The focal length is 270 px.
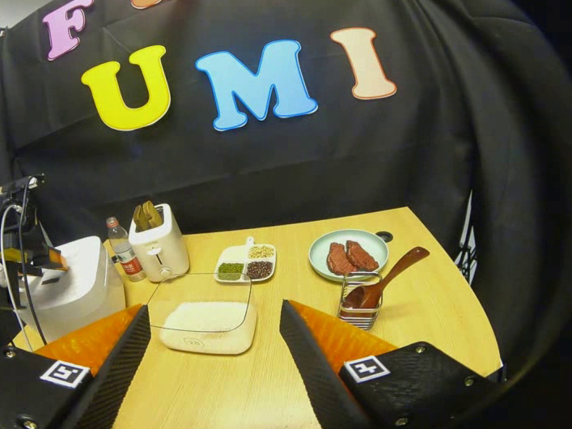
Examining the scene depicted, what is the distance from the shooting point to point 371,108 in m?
0.787

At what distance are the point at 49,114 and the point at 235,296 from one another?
99.4 centimetres

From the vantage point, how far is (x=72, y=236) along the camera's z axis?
0.794 meters

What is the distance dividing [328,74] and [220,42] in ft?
1.204

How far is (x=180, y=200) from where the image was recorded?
866mm

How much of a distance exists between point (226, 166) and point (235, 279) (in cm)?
43.1

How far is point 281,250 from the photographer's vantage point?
0.723m

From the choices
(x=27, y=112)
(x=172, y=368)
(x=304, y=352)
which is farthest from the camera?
(x=27, y=112)

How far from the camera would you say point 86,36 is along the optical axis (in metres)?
0.529

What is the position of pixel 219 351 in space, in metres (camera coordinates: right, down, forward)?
(-0.101, 0.287, 0.408)

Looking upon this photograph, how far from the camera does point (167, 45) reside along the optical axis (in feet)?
2.051

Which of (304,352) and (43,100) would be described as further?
(43,100)

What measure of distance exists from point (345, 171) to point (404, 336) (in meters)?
0.624

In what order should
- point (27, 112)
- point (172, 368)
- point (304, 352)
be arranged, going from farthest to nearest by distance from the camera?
point (27, 112) → point (172, 368) → point (304, 352)

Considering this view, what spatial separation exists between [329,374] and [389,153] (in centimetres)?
89.8

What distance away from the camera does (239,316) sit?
50.0 centimetres

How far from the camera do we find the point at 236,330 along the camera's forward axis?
420mm

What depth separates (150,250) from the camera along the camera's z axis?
0.564 metres

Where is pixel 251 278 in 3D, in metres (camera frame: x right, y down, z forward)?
(-0.078, 0.175, 0.614)

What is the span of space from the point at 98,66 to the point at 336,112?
858mm

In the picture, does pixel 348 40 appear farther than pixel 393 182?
No

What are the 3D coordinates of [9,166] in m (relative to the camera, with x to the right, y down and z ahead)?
(-1.062, -0.207, 0.570)
